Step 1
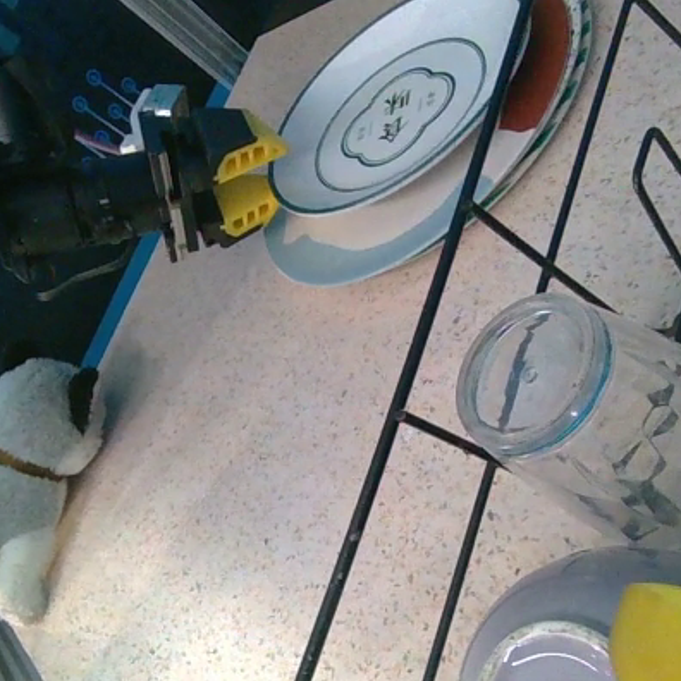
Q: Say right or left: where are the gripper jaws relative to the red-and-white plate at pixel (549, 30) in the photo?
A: Left.
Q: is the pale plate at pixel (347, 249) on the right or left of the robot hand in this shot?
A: Right.
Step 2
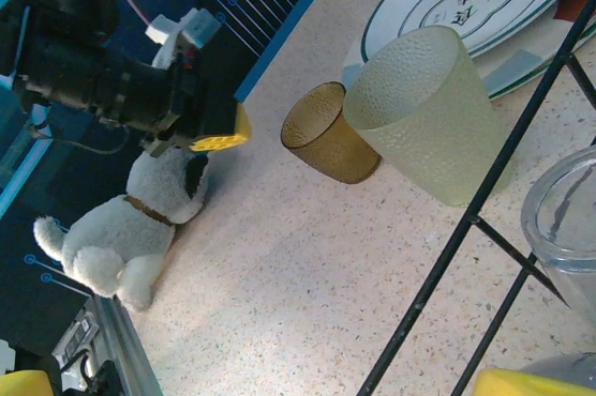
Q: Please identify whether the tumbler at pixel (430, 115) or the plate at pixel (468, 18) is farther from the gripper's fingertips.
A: The plate.
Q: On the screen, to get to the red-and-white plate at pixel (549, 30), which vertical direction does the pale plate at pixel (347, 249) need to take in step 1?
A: Up.
